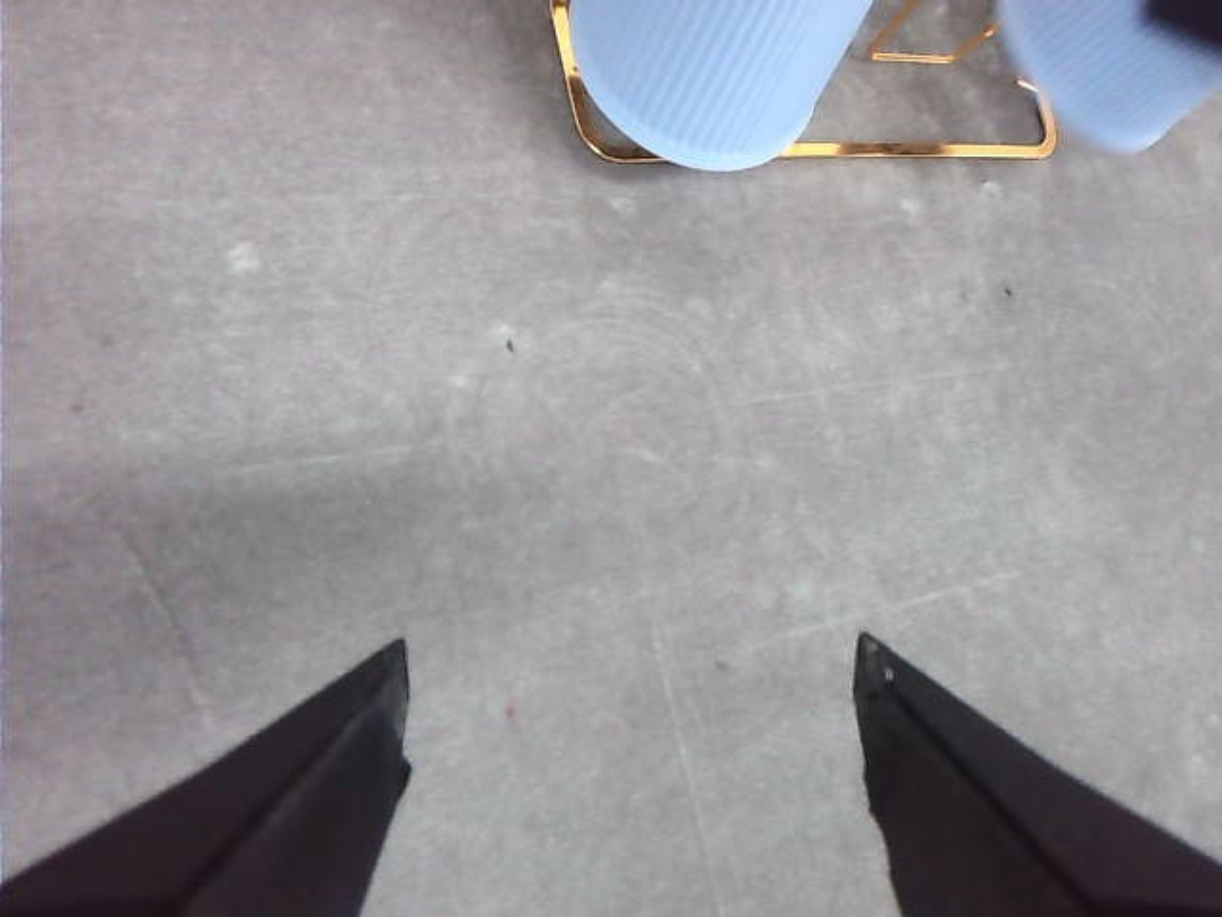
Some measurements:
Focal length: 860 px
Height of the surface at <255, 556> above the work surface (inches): 0.0
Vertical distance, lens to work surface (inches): 10.1
